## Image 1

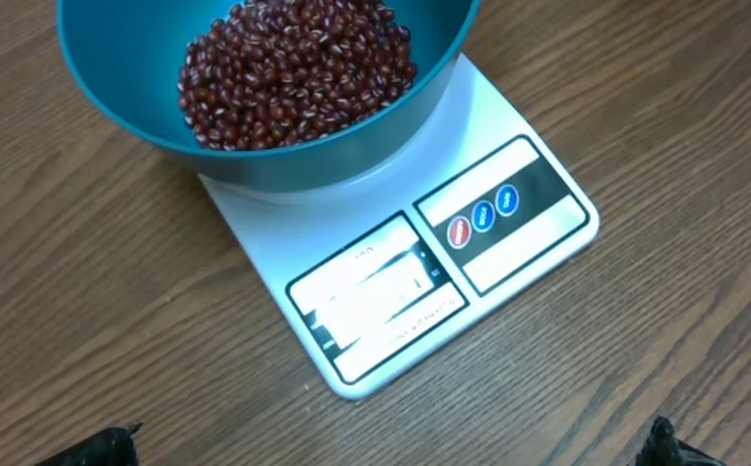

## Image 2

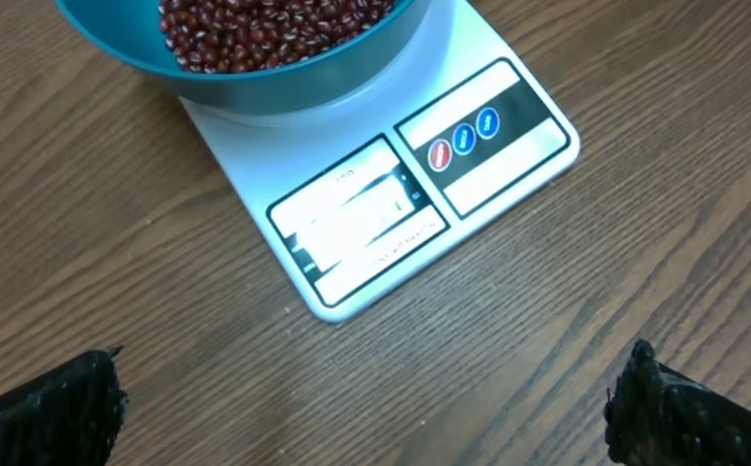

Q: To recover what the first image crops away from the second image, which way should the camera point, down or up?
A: down
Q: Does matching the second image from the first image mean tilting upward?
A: no
